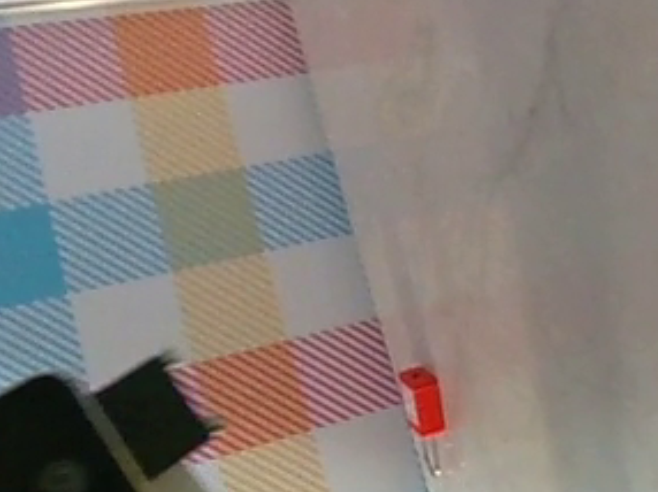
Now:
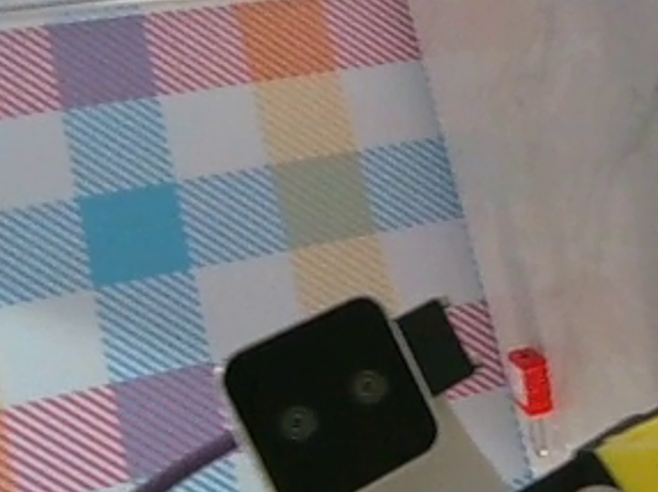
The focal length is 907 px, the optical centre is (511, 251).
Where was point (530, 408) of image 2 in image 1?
[422, 428]
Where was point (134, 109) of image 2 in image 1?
[1, 126]
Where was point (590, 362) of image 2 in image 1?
[478, 382]
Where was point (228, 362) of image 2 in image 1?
moved
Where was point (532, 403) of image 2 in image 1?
[424, 423]
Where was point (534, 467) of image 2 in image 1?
[431, 486]
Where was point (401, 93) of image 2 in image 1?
[288, 107]
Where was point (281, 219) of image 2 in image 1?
[163, 240]
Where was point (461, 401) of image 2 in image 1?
[355, 421]
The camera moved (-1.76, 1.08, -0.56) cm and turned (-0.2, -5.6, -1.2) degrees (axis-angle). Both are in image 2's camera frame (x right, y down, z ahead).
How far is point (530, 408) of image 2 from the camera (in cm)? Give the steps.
Same point in image 1: (422, 428)
Lens distortion: small
Corrected for the turn = (422, 428) rotated by (0.2, 5.6, 1.2) degrees = (507, 423)
Shift in x = 507 - 530 = -23 px
Pixels from centre = 507 - 511 = -4 px
Depth = (focal length · move right - pixels from centre · move ahead) / shift = (907 · (-1.76) - (-4) · (-0.56)) / (-23) = (-1596.32 - 2.24) / (-23) = -1598.56 / (-23) = 69.5 cm
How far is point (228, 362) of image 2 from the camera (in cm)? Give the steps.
Same point in image 1: it moved, so can't triangulate
Depth ≈ 19.9 cm
